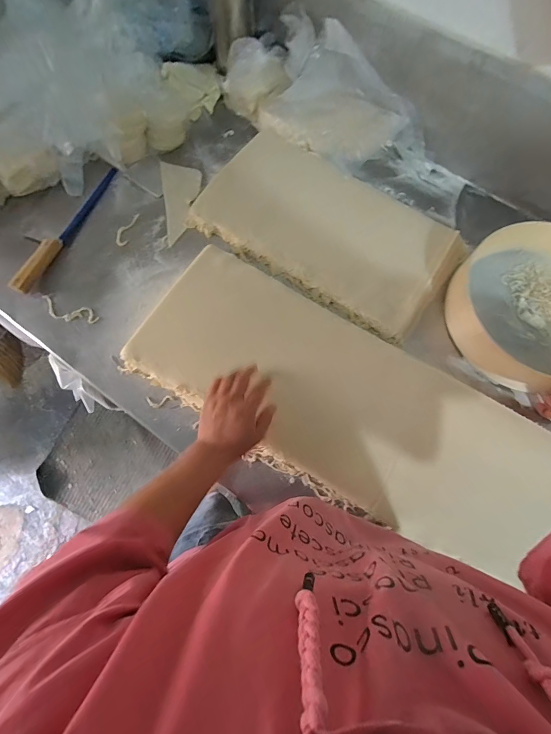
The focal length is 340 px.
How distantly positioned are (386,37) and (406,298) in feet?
1.504

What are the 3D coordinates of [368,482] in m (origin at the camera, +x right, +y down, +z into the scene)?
(0.139, 0.173, 0.506)

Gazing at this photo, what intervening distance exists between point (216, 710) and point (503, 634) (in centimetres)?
19.7

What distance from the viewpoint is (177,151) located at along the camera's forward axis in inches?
28.22

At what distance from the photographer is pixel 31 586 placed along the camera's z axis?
24.9cm

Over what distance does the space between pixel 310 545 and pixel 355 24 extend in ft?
2.795

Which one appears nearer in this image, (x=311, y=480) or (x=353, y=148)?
(x=311, y=480)

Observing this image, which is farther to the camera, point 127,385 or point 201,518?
point 201,518

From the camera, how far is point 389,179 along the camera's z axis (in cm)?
69.1

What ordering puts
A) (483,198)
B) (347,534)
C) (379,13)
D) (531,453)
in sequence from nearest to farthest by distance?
(347,534) → (531,453) → (379,13) → (483,198)

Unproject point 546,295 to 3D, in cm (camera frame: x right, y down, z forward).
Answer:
(49.2, -13.1, 61.3)

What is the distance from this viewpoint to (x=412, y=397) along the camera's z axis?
1.790ft

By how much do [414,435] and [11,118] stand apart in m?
0.857

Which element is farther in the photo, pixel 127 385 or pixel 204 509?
pixel 204 509

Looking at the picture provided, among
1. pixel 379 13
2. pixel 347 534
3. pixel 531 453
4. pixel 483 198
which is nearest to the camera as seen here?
pixel 347 534

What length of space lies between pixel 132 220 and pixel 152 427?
408mm

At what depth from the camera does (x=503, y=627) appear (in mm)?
231

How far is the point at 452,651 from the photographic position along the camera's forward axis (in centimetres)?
20.0

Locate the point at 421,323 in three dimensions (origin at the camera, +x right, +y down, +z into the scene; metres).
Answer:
(0.261, -0.078, 0.603)

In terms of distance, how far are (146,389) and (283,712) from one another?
491 millimetres

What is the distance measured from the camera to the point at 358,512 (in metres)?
0.525

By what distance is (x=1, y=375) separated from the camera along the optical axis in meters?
1.223

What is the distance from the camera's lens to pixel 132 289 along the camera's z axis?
63.3cm
